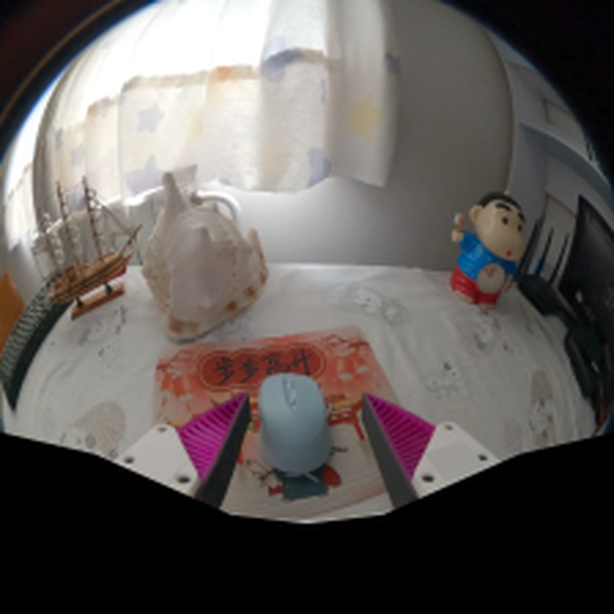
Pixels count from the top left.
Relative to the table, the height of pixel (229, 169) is 0.147 meters.
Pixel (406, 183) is 0.134 meters above the table.
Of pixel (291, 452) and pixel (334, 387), pixel (334, 387) is lower.
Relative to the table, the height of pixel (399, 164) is 0.183 meters.
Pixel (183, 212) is 0.136 meters above the table.
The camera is 0.224 meters above the table.
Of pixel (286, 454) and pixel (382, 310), pixel (286, 454) is higher.
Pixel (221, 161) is 0.165 meters above the table.
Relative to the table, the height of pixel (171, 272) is 0.081 meters.
